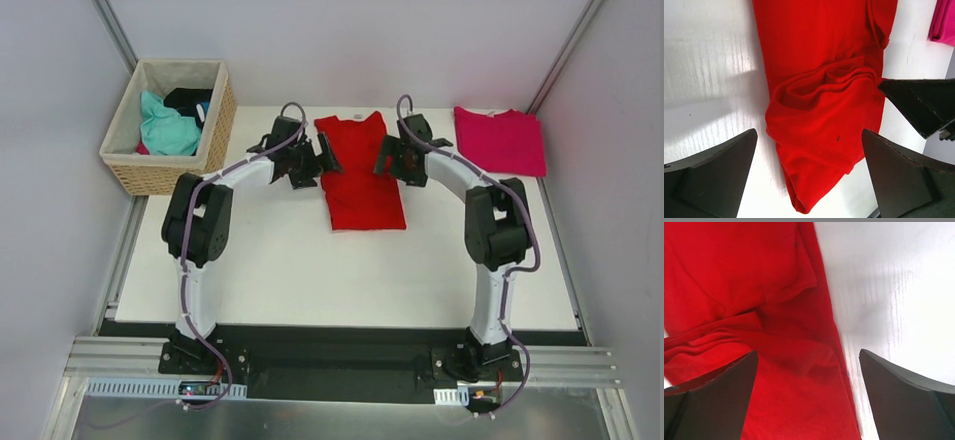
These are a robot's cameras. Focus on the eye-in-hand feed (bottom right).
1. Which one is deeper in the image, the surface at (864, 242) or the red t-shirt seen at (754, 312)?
the red t-shirt seen at (754, 312)
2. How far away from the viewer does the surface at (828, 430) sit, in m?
around 0.210 m
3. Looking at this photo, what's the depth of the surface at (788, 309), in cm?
around 19.3 cm
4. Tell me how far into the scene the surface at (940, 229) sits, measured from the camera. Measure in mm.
around 155 mm
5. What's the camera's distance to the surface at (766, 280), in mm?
around 178 mm
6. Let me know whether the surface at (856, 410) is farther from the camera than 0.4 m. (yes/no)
no
